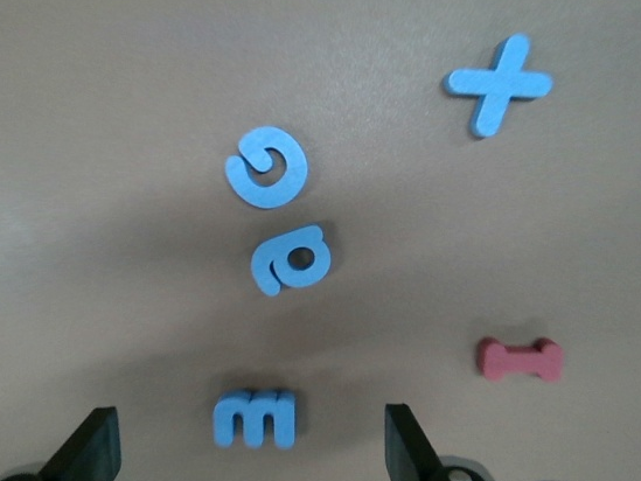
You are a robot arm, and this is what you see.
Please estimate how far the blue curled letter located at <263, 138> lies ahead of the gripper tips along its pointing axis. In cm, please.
2.4 cm.
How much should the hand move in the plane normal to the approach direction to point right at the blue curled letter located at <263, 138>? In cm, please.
0.3 cm to the right, then 10.0 cm up.
